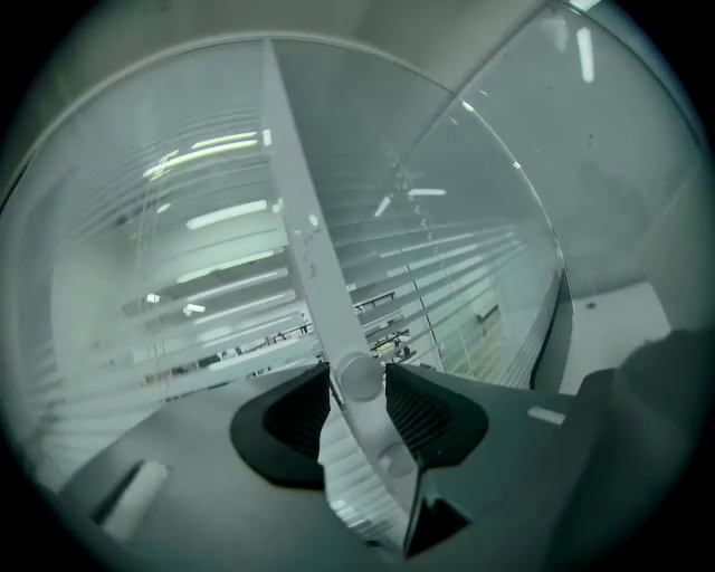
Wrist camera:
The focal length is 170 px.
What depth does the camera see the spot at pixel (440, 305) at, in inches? It's about 8.6 inches away.
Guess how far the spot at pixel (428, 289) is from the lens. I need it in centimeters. Close to 21.6 centimeters.
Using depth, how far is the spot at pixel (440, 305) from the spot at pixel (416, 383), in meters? Estimated: 0.175 meters.
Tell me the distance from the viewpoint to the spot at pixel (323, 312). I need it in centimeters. The camera is 13.5 centimeters from the spot at pixel (323, 312).
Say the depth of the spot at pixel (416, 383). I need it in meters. Roughly 0.068 meters.
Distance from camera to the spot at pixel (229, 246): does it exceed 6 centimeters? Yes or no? Yes
